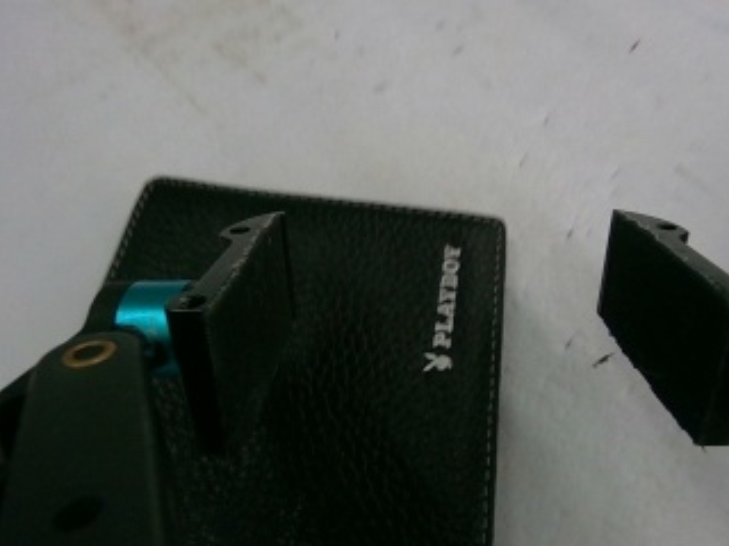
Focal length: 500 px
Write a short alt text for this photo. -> Gripper above a black Playboy wallet
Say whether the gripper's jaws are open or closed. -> Open
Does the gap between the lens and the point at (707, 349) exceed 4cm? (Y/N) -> Y
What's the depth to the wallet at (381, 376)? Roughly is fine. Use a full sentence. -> The camera depth at the wallet at (381, 376) is 12cm.
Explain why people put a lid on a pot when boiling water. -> A lid traps heat and steam, so the water boils faster.
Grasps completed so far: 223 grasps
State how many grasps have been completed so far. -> 223 grasps
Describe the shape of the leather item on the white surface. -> Rectangular with rounded corners
